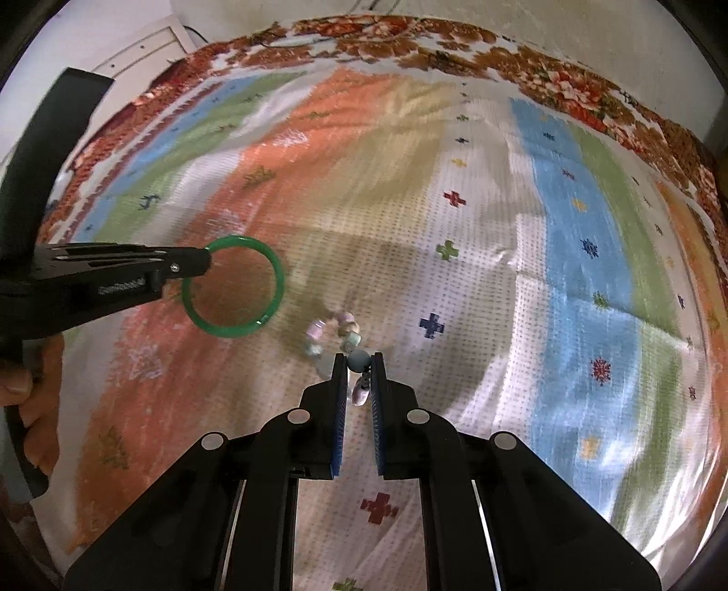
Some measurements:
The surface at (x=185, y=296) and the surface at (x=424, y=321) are 16.2 cm apart.
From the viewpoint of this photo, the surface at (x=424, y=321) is 17.1 cm away.
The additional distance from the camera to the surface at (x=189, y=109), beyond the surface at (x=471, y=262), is 20.2 cm.
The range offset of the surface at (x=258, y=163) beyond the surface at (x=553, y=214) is 5.4 cm.
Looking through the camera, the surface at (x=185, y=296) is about 16.5 cm away.
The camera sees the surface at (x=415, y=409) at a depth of 8.2 cm.
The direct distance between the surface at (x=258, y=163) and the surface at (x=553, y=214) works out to 30.3 cm.
